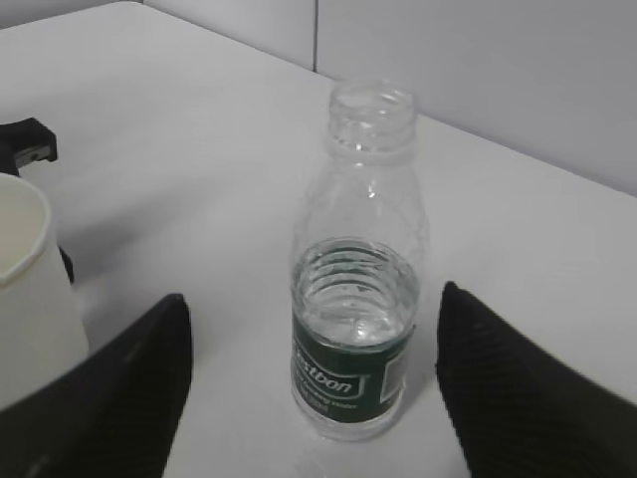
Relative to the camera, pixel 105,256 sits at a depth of 13.7 inches.
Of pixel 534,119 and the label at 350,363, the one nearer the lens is the label at 350,363.
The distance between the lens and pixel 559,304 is 12.7 inches.
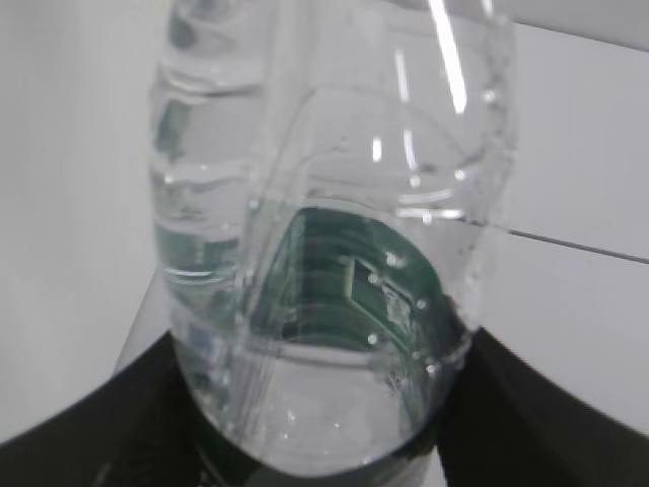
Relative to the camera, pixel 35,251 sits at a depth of 10.4 inches.
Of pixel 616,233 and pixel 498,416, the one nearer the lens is pixel 498,416.
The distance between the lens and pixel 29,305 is 10.5 inches.
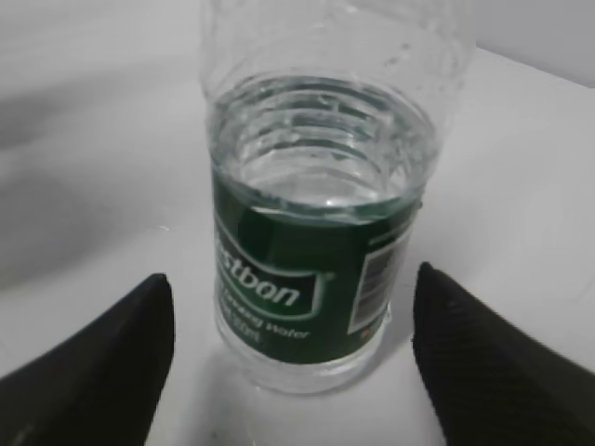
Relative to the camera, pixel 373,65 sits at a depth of 14.2 inches.
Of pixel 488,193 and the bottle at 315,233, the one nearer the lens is the bottle at 315,233.
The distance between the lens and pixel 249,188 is 4.0 inches.
